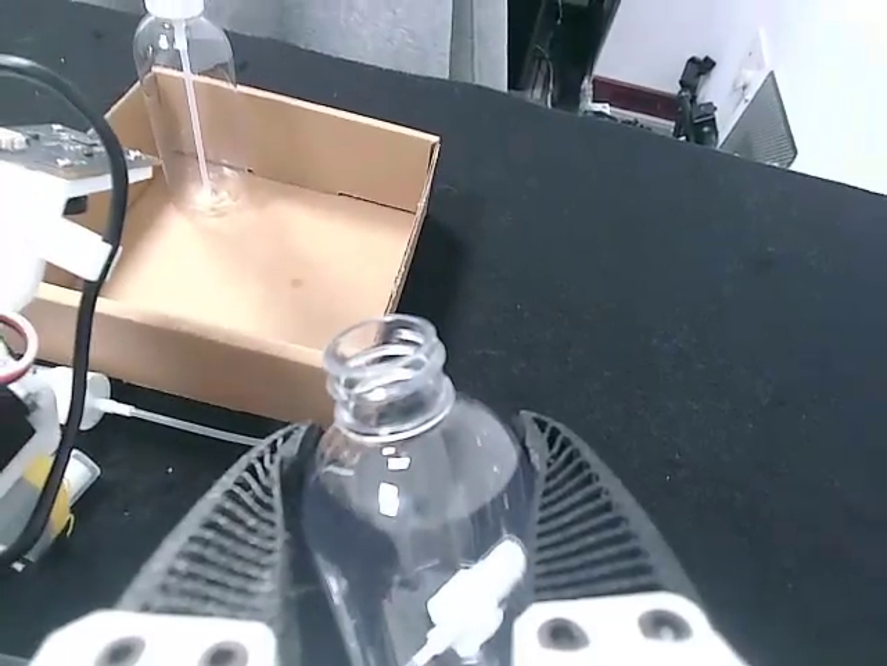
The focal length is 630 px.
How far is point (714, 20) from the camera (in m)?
1.32
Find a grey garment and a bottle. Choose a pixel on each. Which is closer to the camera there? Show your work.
Grey garment: pixel (433, 38), depth: about 56.7 cm
Bottle: pixel (180, 49), depth: about 26.7 cm
Comparison: 26.7 < 56.7
Answer: bottle
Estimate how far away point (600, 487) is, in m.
0.10
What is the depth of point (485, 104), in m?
0.41
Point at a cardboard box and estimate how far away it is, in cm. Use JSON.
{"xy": [223, 312], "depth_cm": 29.5}
